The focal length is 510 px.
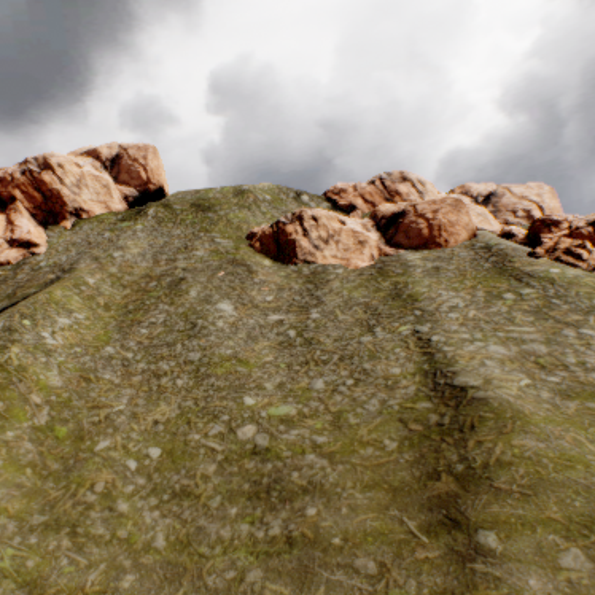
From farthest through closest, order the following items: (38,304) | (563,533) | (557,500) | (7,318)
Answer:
1. (38,304)
2. (7,318)
3. (557,500)
4. (563,533)

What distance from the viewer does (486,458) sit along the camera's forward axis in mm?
23941

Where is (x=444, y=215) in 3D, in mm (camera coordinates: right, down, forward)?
(15063, -8396, 56255)

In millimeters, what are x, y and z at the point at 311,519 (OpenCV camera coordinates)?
(537, 10140, 22831)

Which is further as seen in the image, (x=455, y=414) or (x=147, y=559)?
(x=455, y=414)

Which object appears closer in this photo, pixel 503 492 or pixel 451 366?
pixel 503 492

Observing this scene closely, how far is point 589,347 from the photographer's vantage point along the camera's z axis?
111 ft

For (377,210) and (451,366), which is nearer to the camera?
(451,366)

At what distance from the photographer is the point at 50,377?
3470cm

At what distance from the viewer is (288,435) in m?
29.2

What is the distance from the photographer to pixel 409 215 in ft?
194

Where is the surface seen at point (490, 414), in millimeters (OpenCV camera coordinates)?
(9531, 5959, 26572)

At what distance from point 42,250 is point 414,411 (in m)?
54.9

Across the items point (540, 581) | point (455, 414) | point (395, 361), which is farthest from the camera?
point (395, 361)

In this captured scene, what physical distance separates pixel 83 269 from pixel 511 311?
144ft

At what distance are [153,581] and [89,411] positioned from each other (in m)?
15.2

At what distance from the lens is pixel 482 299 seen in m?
41.5

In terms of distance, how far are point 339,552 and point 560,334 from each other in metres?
22.5

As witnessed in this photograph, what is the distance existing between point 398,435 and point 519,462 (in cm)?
616

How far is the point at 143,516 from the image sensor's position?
24.5 metres

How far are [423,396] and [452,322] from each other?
970 cm

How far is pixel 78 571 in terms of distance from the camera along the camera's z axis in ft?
69.9

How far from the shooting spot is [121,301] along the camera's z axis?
49506 millimetres
